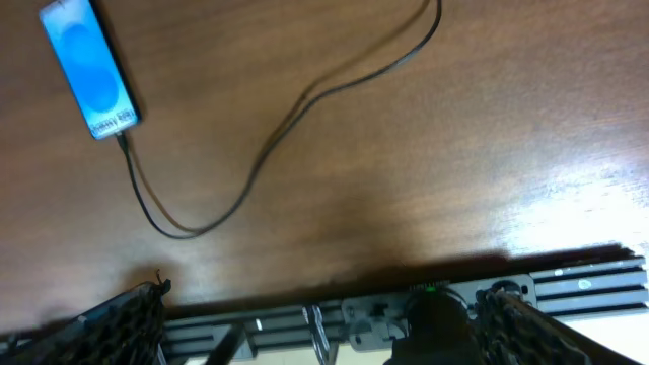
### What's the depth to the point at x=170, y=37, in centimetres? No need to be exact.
I'd say 37 centimetres.

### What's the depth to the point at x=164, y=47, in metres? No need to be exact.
0.38 metres from the camera.

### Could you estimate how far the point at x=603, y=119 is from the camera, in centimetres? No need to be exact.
Maybe 31 centimetres.

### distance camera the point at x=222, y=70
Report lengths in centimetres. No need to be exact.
Looks like 37 centimetres.

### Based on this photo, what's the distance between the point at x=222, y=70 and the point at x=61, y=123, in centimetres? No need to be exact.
Approximately 24 centimetres.

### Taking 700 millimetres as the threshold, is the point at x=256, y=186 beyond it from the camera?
No.

